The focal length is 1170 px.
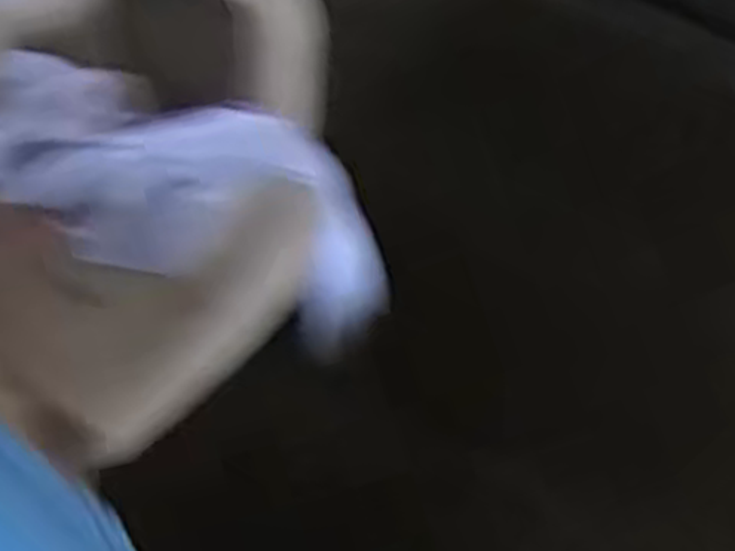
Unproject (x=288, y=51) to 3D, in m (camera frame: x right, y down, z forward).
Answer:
(-0.086, -0.246, 1.276)

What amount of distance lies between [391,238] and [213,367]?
1215 mm

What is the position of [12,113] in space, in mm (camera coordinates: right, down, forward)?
(-388, -177, 1257)

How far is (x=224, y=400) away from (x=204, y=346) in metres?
0.995

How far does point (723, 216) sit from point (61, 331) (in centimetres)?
159.5

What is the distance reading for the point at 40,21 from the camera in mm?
1303

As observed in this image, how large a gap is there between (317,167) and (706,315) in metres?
1.407

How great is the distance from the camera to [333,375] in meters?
2.352

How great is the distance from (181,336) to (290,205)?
0.178 meters

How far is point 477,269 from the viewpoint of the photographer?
244.9cm

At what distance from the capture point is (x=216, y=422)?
2.183 meters

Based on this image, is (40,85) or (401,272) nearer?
(40,85)

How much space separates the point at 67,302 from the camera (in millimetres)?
1203

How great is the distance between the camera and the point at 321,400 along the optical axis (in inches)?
93.39

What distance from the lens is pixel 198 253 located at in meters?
1.228

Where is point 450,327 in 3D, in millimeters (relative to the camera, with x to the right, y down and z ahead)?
(172, 108, 2447)

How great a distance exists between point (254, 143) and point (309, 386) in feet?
3.834

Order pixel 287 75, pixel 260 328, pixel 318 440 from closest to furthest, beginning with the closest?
1. pixel 260 328
2. pixel 287 75
3. pixel 318 440

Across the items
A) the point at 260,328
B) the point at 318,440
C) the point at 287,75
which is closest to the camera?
the point at 260,328

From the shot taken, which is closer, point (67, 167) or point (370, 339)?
point (67, 167)

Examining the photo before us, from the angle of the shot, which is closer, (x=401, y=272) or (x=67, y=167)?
(x=67, y=167)

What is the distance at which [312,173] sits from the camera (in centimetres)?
125.5

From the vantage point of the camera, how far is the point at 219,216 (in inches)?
48.49
